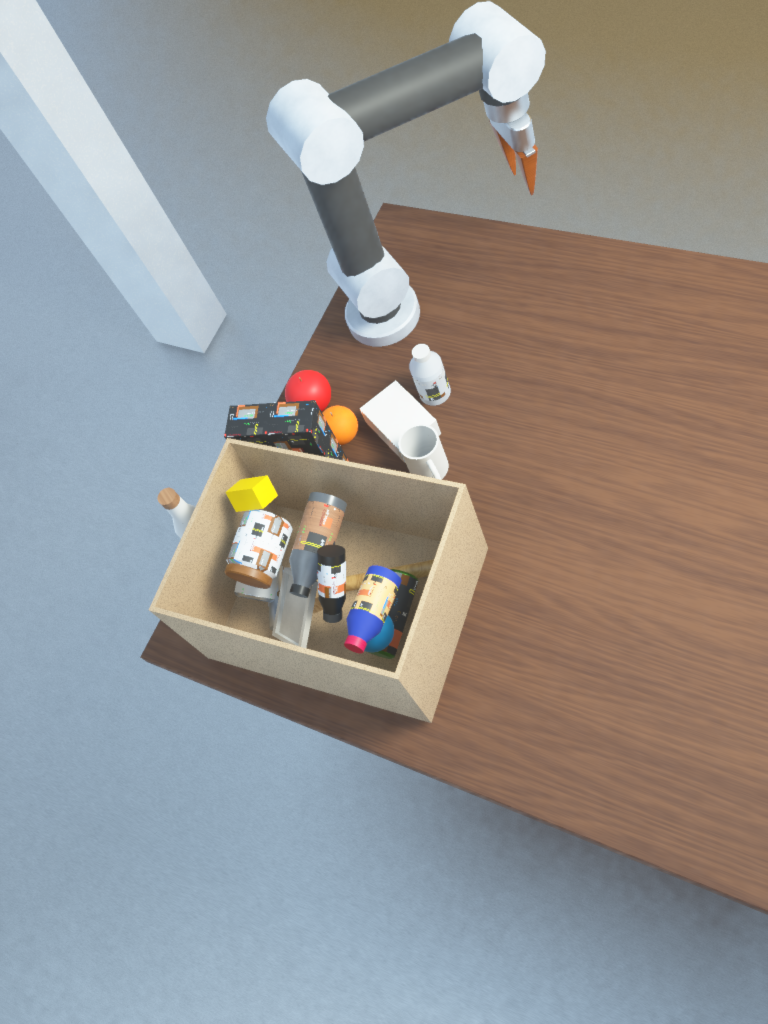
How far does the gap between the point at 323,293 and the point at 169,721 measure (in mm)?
1392

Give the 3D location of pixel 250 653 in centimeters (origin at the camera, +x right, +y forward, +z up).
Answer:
(-20.1, 146.0, -21.3)

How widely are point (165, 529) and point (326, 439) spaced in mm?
1318

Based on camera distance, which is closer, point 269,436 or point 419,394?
point 269,436

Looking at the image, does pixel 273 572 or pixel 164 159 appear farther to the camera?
pixel 164 159

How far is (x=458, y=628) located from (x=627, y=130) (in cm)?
216.8

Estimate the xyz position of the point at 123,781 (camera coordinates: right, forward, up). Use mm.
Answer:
(-662, 2461, -685)

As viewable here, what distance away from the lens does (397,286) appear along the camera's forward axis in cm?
172.2

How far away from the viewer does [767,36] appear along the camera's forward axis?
308.4 centimetres

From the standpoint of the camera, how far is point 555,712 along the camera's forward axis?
4.703 feet

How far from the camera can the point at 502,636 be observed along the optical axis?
150.7cm

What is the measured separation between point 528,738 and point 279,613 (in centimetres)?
44.1

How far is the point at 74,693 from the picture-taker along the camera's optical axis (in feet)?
8.57

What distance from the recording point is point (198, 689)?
2.53 metres

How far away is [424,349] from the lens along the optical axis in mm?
1639

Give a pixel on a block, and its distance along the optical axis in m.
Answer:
[251,493], 1.484 m

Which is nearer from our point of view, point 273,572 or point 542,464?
point 273,572

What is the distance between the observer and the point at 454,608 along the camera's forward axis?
4.810ft

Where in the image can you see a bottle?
[314,537]
